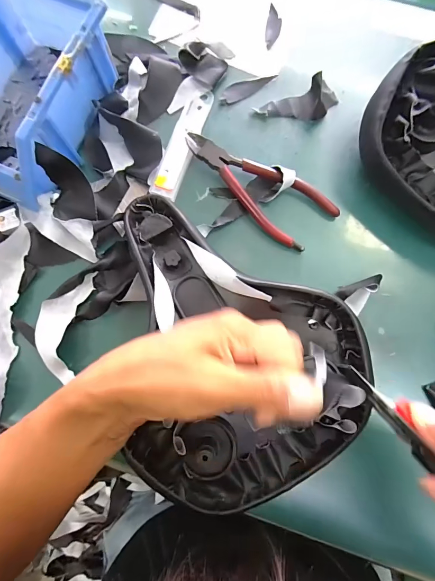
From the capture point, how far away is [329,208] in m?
0.313

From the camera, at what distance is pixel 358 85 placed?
0.345m

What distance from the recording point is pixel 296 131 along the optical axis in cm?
34.0

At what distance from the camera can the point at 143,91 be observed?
13.03 inches

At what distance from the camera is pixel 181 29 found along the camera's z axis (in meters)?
0.365

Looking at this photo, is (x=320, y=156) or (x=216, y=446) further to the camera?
(x=320, y=156)

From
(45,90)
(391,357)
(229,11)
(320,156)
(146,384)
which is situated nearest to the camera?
(146,384)

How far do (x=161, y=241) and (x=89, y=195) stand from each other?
0.090m

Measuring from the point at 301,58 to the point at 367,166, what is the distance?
0.153 metres

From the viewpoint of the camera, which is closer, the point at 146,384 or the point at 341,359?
the point at 146,384

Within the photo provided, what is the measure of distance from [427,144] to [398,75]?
6.2cm

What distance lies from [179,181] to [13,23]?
0.744 ft

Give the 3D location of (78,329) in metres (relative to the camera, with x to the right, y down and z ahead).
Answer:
(-0.125, 0.035, 0.297)

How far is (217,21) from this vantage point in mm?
363

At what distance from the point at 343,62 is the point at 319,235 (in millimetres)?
194

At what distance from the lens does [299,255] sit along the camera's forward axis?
0.314m

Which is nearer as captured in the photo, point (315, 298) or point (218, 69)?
point (315, 298)

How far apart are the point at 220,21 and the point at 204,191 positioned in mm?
201

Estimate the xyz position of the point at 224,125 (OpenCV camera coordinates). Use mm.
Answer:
(7, -167, 337)

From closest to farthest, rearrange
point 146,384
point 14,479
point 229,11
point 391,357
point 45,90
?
1. point 146,384
2. point 14,479
3. point 45,90
4. point 391,357
5. point 229,11

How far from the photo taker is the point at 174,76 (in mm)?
343

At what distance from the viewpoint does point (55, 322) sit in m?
0.306

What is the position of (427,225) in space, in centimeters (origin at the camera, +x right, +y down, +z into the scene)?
(19.2, -5.9, 30.3)
